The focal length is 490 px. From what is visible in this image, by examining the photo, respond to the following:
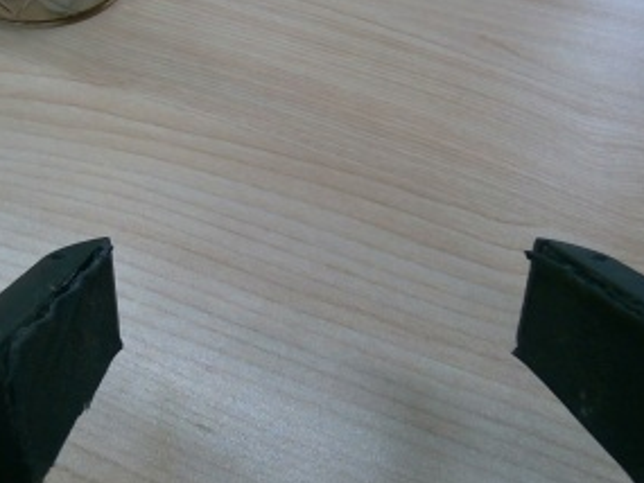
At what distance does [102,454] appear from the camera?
11.4cm

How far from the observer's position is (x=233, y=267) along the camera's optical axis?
5.73 inches

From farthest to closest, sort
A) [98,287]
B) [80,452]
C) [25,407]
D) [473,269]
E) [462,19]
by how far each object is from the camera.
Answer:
1. [462,19]
2. [473,269]
3. [80,452]
4. [98,287]
5. [25,407]

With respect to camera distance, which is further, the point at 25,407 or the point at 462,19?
the point at 462,19

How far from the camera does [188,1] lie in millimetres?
215

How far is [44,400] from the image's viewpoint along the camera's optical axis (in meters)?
0.065

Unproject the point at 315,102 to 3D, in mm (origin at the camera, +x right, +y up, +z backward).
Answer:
(-3, 53, -187)

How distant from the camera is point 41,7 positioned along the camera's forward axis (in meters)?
0.186

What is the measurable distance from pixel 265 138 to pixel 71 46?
0.314 ft

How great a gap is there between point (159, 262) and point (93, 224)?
0.026 m

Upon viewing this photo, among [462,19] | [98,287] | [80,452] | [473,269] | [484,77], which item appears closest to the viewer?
[98,287]

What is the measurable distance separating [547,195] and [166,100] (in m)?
0.141

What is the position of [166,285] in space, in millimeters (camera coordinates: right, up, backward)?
(-46, -13, -140)

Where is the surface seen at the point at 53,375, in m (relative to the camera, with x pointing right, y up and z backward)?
(-0.039, -0.019, -0.067)

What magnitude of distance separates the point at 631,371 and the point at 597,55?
0.627 ft

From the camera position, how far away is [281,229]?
0.155m

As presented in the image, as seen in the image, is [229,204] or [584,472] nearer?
[584,472]

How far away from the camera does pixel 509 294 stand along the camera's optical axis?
0.151 metres

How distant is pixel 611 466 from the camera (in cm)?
12.8

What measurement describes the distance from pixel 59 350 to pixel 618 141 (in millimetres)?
200

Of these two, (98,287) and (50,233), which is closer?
(98,287)

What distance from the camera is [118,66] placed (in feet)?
0.616

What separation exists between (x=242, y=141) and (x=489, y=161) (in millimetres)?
88
